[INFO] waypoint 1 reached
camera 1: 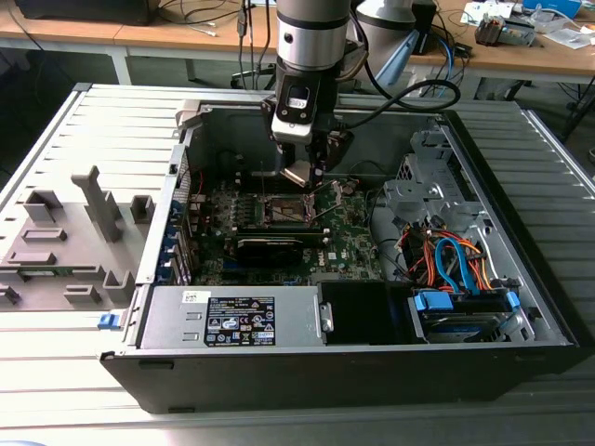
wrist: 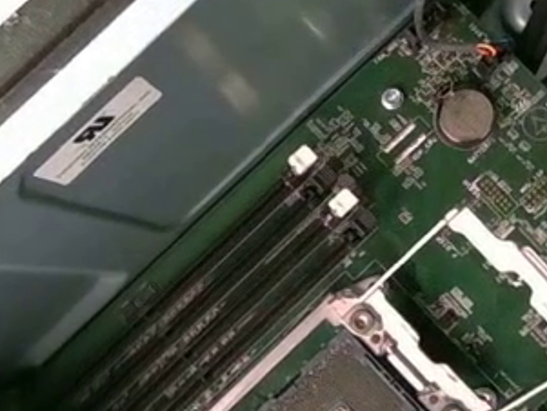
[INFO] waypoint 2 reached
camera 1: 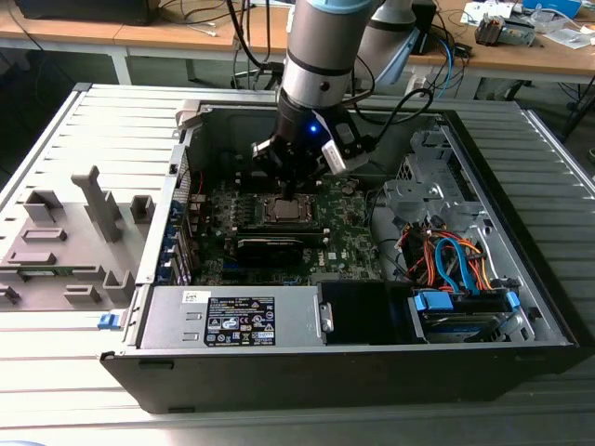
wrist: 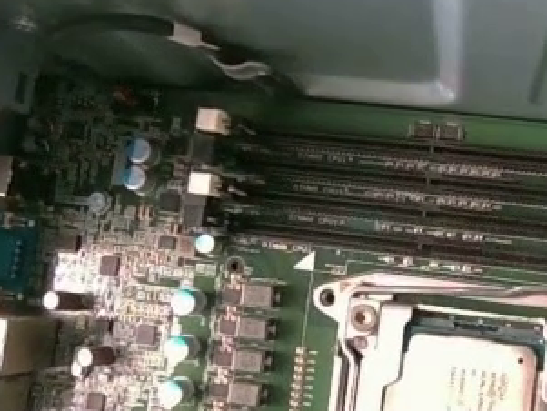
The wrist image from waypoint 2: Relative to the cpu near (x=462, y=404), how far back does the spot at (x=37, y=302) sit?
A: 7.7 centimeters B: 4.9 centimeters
B

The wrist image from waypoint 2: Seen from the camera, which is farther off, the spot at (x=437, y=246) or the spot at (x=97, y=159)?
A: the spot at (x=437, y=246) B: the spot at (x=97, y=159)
B

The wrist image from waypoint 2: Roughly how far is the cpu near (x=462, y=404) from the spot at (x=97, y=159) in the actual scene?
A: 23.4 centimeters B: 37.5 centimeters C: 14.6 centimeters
C

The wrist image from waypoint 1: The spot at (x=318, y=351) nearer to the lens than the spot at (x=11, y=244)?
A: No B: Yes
A

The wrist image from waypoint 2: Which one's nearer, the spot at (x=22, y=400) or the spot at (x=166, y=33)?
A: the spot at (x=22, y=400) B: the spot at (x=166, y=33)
B

